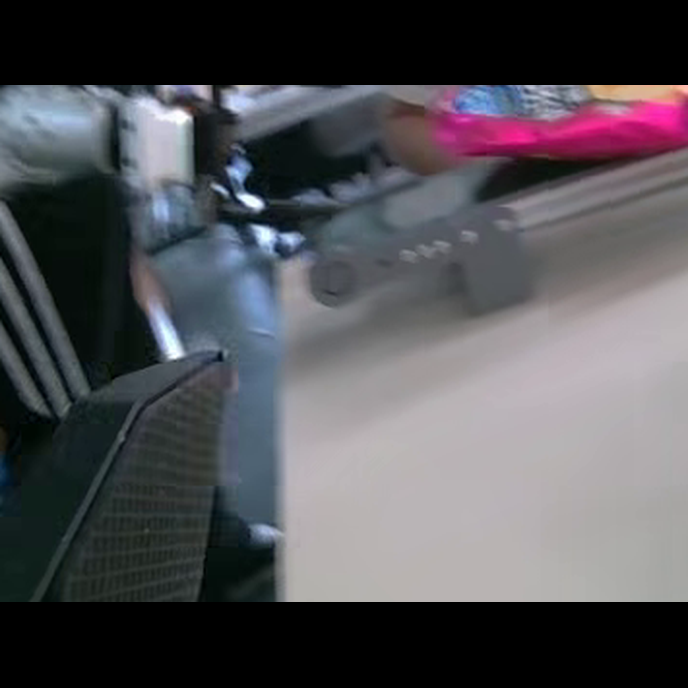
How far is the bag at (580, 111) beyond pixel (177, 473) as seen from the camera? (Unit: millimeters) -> 393 millimeters
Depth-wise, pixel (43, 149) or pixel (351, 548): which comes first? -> pixel (351, 548)
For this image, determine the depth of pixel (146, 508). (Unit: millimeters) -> 75 millimeters
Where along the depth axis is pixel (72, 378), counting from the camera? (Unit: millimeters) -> 909 millimeters
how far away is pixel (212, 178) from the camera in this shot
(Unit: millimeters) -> 508 millimeters
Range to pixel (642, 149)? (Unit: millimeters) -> 475 millimeters
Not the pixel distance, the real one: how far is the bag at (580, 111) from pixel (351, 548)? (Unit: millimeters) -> 308 millimeters
